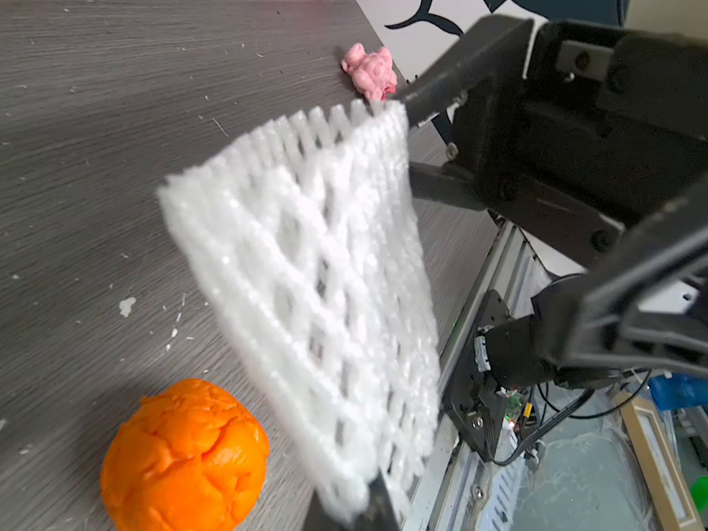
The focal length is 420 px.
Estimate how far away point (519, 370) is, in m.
0.410
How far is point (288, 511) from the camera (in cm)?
23.9
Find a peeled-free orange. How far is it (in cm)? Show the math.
Position in the image: (184, 463)
Edges: (125, 421), (242, 520)
Size in the image = sqrt((242 - 125)^2 + (520 - 421)^2) = 153 px
Physical size ≈ 6.1 cm
Distance = focal length * physical size / size in the image = 420 * 6.1 / 153 = 16.7 cm
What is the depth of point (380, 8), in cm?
66.9
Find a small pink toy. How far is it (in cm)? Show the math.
Position in the image: (370, 68)
Edges: (353, 83), (391, 56)
Size in the image = sqrt((391 - 353)^2 + (83 - 56)^2) = 47 px
Physical size ≈ 5.6 cm
Distance = focal length * physical size / size in the image = 420 * 5.6 / 47 = 50.0 cm
